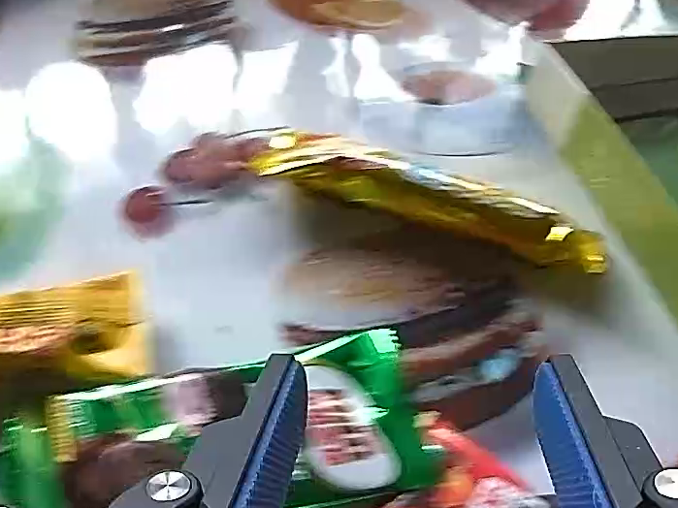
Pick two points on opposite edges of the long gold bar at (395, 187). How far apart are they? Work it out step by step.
True size ~ 15.2 cm
Endpoints: (251, 142), (606, 253)
Size in the image = sqrt((606 - 251)**2 + (253 - 142)**2) = 372 px
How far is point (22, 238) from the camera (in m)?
0.195
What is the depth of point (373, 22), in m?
0.317
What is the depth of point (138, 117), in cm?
24.4
